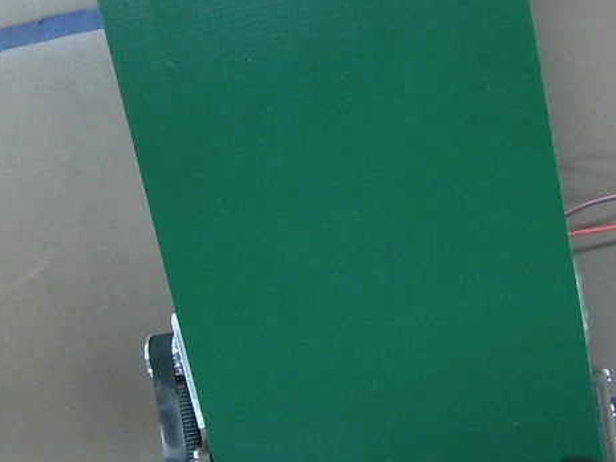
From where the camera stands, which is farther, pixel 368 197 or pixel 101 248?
pixel 101 248

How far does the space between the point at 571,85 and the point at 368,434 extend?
184 mm

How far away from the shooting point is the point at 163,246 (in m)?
0.230

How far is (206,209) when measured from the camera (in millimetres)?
228

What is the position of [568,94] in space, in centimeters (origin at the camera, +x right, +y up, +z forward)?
(12.2, 6.3, 28.7)

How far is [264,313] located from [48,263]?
5.39 inches

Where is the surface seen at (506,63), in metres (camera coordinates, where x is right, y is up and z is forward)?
(0.069, 0.058, 0.215)

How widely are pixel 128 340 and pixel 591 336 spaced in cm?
23.0

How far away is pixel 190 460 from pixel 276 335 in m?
0.068

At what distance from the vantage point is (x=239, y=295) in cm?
23.1

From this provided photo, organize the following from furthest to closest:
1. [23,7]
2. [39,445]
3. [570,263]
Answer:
[39,445]
[23,7]
[570,263]

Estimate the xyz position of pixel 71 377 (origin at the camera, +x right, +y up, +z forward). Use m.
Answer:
(-0.120, -0.075, 0.314)

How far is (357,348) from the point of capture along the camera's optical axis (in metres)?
0.232

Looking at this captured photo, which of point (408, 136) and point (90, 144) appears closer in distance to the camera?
point (408, 136)

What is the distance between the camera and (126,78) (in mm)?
224

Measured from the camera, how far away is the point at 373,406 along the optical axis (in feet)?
0.768

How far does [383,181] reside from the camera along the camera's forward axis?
0.224m

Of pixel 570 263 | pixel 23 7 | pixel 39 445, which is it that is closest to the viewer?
pixel 570 263

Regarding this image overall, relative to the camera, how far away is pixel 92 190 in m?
0.304

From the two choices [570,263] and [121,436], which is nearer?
[570,263]

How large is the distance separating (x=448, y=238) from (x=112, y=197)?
16.7 cm

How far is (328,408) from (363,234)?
69mm

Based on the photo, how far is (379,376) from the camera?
233 millimetres
